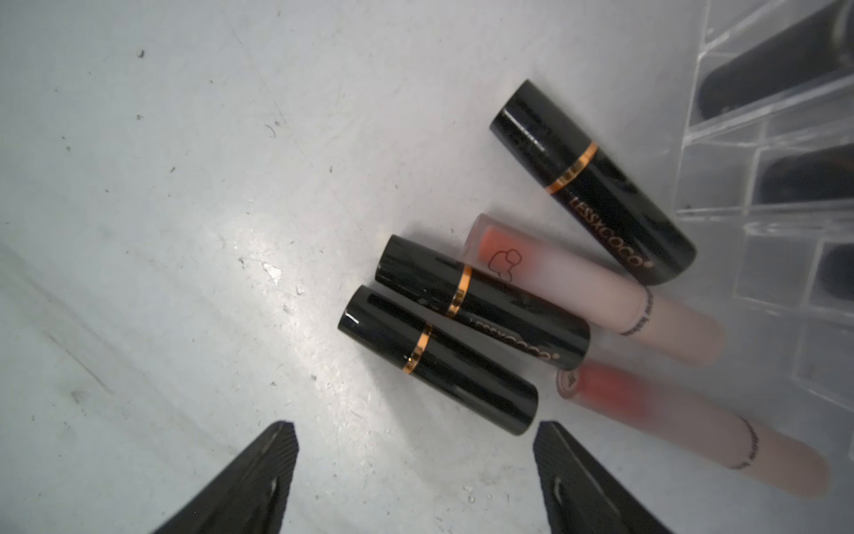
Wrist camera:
1. How long is a straight line from the fingertips to the black lipstick at <425, 275>?
A. 10.1 centimetres B. 20.9 centimetres C. 4.9 centimetres
C.
